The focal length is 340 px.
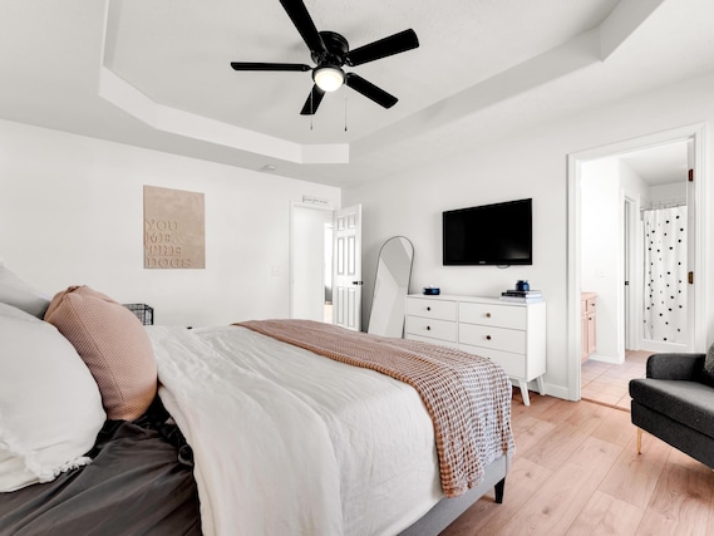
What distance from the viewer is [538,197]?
307 cm

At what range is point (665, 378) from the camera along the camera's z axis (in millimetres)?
2002

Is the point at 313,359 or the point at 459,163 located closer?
the point at 313,359

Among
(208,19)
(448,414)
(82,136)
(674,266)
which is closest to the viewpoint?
(448,414)

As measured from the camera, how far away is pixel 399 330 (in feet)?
13.8

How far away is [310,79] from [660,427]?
3276mm

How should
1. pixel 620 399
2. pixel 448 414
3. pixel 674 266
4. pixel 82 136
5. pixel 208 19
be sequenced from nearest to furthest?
pixel 448 414
pixel 208 19
pixel 620 399
pixel 82 136
pixel 674 266

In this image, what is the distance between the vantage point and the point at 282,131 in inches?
147

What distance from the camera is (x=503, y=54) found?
2.36 metres

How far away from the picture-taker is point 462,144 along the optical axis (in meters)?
3.48

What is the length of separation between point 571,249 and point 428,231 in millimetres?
1599

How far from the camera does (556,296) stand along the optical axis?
2957mm

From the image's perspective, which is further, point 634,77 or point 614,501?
point 634,77

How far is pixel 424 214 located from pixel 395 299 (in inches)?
44.6

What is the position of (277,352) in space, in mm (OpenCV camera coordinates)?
(-394, 424, 1725)

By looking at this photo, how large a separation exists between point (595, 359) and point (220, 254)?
4.74m

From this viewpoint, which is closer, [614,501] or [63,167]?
[614,501]

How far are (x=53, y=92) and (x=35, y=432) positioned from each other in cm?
285

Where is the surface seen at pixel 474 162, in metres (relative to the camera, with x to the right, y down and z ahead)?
(1.26, -1.12, 3.57)

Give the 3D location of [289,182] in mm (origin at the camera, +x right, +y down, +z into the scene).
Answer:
(-935, -1189, 4777)

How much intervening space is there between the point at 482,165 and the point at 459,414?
290 cm

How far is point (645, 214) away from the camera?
4.47 m

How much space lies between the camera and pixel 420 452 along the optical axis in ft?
3.79
